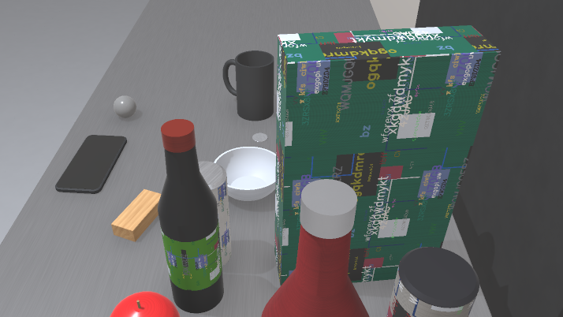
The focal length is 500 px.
For this image, determine the depth of the can at (429,307). Answer in a sentence.
The depth of the can at (429,307) is 45.8 centimetres.
In this picture, how far from the camera is the ball at (124,106)? Answer in a sentence.
The estimated depth of the ball at (124,106) from the camera is 87.1 centimetres.
How far is the ball at (124,106) away from the block at (137,216)? Answer in a sentence.
Taking depth into account, the ball at (124,106) and the block at (137,216) are 28.0 centimetres apart.
